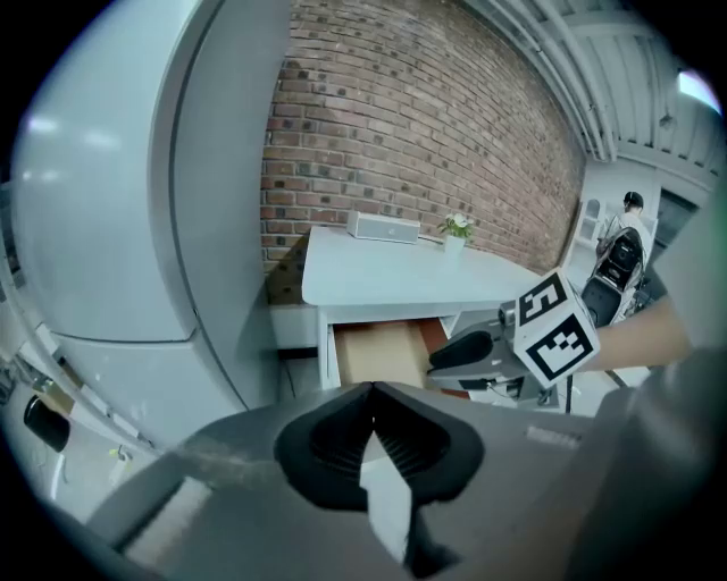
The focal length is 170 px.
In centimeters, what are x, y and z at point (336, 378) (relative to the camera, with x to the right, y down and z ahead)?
(-5.5, 14.6, 27.9)

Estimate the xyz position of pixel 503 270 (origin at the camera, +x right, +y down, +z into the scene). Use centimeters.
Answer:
(56.9, -10.5, 60.6)

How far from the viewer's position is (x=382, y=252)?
0.44 metres

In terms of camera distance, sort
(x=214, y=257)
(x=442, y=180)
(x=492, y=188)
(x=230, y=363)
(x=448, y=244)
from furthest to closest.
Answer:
(x=492, y=188) → (x=442, y=180) → (x=448, y=244) → (x=230, y=363) → (x=214, y=257)

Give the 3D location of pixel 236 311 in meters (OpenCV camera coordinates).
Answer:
(-0.311, 0.038, 0.346)

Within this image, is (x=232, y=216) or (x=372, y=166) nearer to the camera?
(x=232, y=216)

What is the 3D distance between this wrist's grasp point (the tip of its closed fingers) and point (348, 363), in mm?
307

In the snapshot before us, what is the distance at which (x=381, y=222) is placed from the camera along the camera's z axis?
1.760ft

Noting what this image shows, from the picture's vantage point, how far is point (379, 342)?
0.45 meters

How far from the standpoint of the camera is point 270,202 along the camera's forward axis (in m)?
0.57

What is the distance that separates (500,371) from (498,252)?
52.12 inches

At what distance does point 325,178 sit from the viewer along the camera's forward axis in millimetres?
593

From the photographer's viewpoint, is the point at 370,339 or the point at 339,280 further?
the point at 370,339

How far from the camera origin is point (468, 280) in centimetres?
37.2

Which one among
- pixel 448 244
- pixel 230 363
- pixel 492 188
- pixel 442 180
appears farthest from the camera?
pixel 492 188

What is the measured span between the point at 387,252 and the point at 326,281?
0.845 feet

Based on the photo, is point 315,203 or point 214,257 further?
point 315,203

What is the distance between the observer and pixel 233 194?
0.926 ft

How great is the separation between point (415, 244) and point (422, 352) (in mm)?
392

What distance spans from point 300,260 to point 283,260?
0.08 metres

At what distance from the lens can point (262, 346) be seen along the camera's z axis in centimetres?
57.0

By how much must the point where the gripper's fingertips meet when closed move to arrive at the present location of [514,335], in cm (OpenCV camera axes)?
(15.6, -0.8, 4.6)

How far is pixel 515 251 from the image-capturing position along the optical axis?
1154 mm

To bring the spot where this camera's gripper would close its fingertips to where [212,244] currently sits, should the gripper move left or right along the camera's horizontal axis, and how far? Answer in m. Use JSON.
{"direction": "left", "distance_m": 0.276}

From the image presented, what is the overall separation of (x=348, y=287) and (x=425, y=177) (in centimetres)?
77.7

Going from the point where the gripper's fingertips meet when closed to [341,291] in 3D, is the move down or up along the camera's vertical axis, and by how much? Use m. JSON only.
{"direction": "up", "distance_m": 0.059}

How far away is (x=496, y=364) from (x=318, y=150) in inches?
31.89
